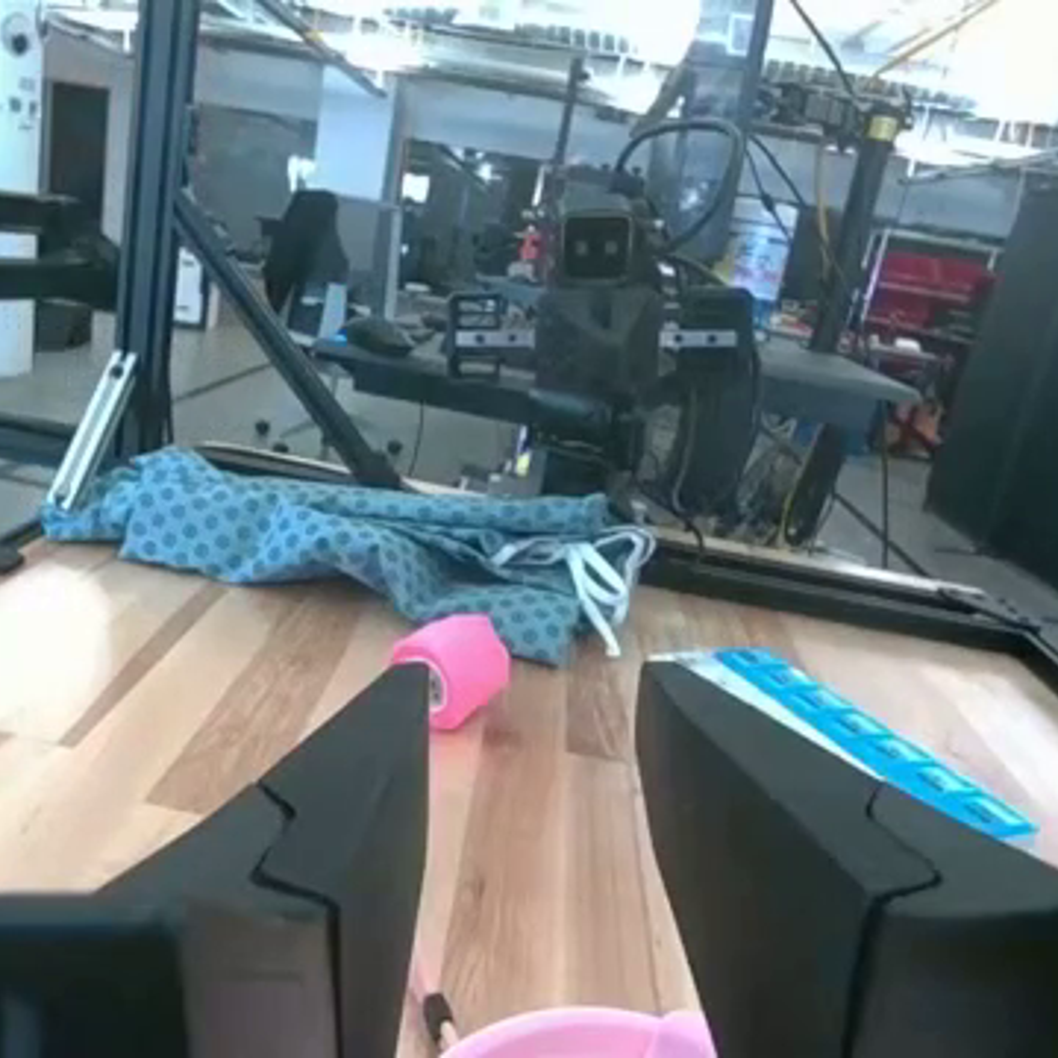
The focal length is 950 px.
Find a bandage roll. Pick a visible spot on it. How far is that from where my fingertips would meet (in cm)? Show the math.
Where the fingertips would meet: pixel (537, 698), depth ~ 10.9 cm
Bandage roll: pixel (462, 656), depth ~ 49.9 cm
Forward = object depth - fingertip depth = 49.9 - 10.9 = 39.0 cm
Right of the fingertips ~ -0.1 cm
Down from the fingertips ~ 4.5 cm
Straight-line distance = sqrt(forward**2 + right**2 + down**2) = sqrt(39.0**2 + (-0.1)**2 + 4.5**2) = 39.3 cm
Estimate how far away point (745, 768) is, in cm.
7.7
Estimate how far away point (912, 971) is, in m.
0.054
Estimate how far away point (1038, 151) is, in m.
4.010
